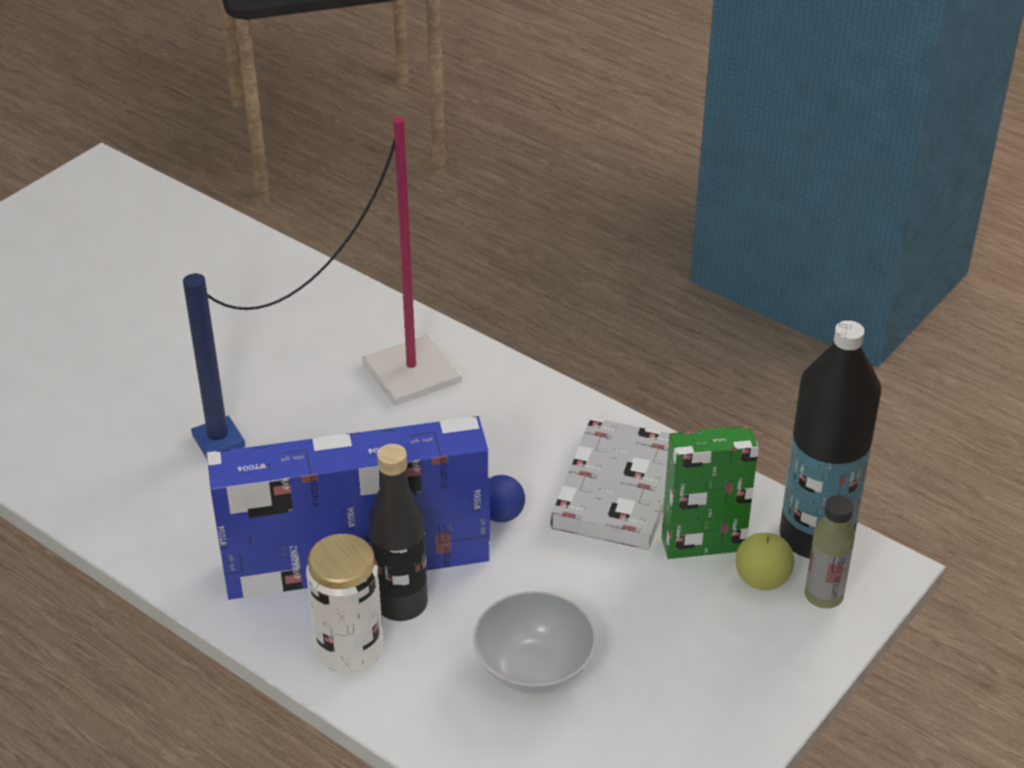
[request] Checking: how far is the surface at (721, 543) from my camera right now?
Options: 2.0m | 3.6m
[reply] 2.0m
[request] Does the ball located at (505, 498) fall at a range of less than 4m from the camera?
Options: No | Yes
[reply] Yes
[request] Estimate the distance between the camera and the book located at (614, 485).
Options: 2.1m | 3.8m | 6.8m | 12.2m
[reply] 2.1m
